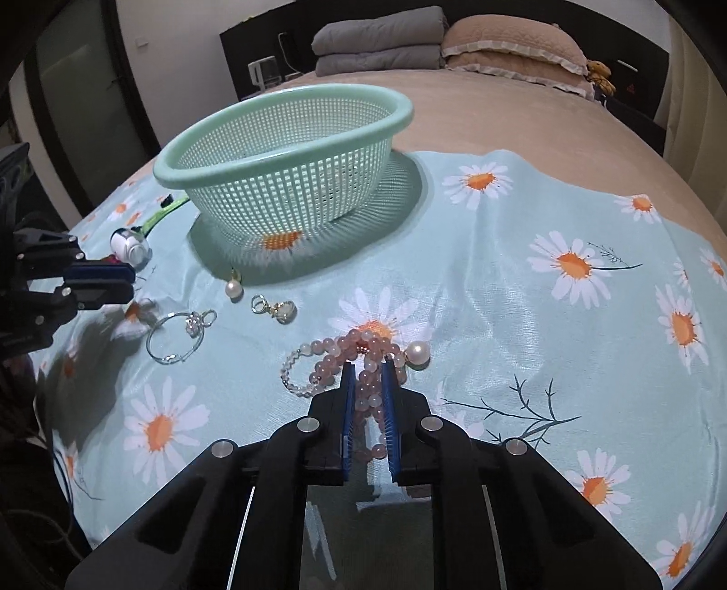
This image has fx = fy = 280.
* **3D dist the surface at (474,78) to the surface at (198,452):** 108 centimeters
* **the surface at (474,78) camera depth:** 65 centimeters
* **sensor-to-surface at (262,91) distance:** 128 centimeters
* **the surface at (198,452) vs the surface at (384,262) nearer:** The surface at (198,452)
